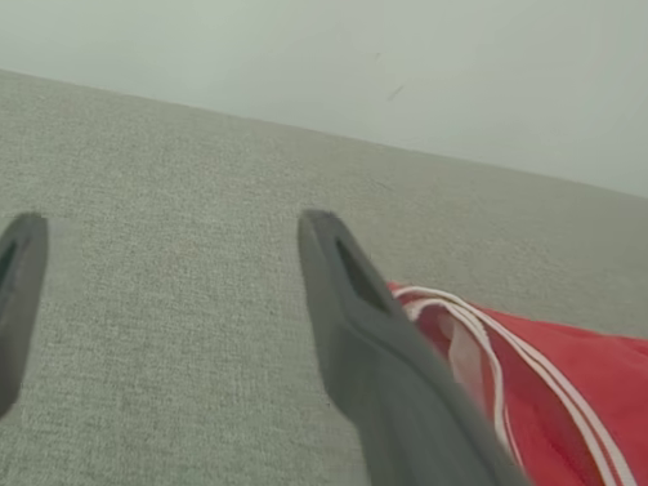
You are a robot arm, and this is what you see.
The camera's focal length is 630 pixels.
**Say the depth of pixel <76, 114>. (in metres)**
Somewhere near 0.387 m.

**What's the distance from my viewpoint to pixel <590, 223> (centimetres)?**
The camera is 48.5 cm from pixel <590, 223>.

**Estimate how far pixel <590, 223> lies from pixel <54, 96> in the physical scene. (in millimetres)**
~386 mm

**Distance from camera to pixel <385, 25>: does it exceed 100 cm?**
nope

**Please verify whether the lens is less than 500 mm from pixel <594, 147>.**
nope

